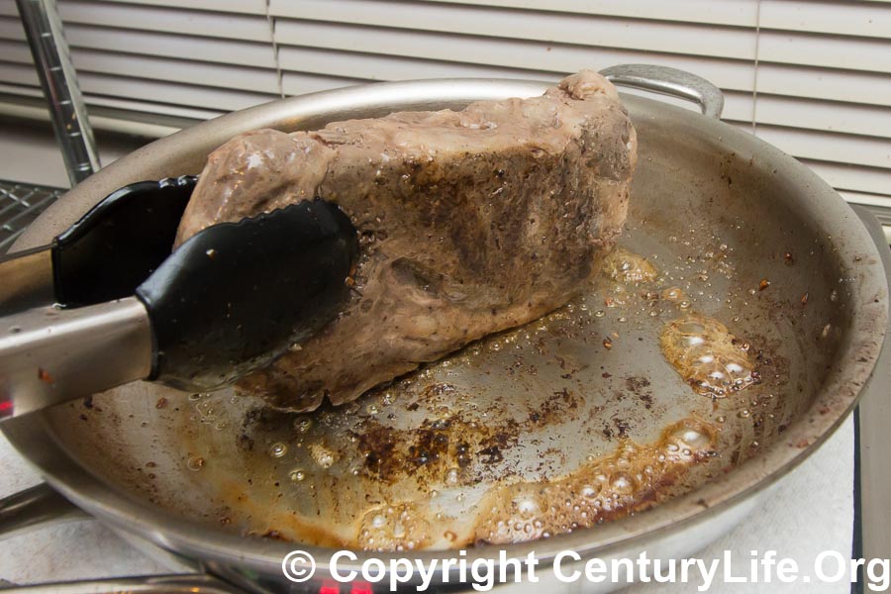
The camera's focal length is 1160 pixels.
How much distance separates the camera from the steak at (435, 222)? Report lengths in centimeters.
46.2cm

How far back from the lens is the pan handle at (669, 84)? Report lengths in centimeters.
57.1cm

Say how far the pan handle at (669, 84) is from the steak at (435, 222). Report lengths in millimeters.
175mm

